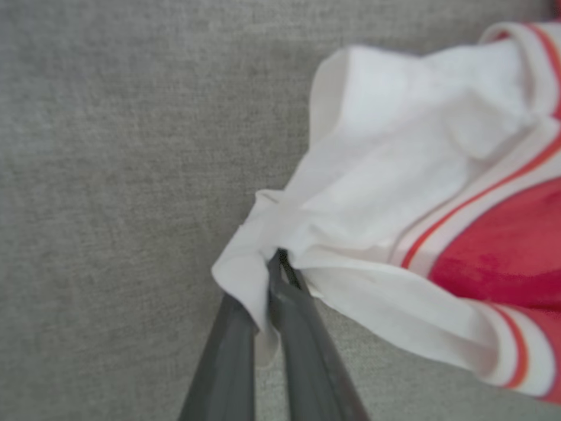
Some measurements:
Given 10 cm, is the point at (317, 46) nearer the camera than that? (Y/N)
Y
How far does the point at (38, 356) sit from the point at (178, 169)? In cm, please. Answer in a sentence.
Between the point at (178, 169) and the point at (38, 356), the distance is 7 cm.
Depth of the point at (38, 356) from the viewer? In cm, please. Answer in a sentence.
The depth of the point at (38, 356) is 8 cm.
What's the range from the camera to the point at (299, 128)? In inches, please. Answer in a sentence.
The point at (299, 128) appears at a camera distance of 3 in.
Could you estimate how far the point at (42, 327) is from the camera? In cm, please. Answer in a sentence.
The point at (42, 327) has a depth from the camera of 7 cm.
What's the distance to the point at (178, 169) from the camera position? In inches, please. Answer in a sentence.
The point at (178, 169) is at a depth of 3 in.
